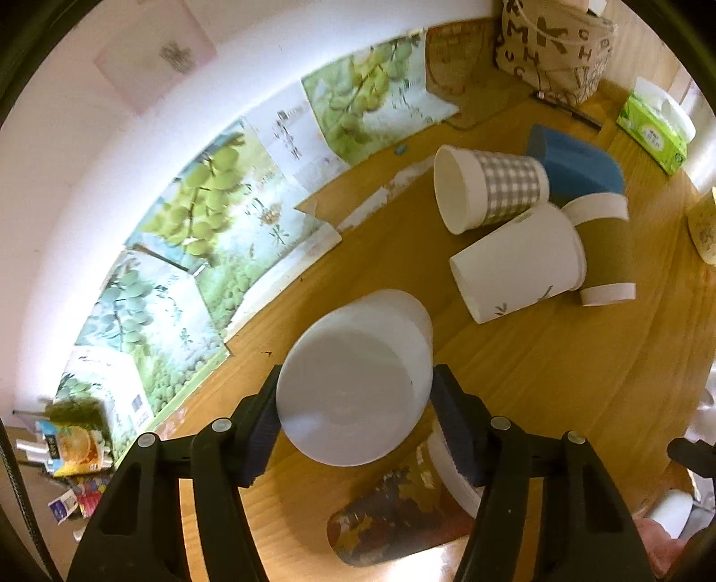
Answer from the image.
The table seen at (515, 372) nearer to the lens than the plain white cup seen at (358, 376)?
no
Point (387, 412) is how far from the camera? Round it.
I'd estimate 8 cm.
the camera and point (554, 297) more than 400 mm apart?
no
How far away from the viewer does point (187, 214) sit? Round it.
21 cm or so.
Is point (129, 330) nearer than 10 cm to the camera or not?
no
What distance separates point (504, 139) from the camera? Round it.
I'd estimate 24 cm.
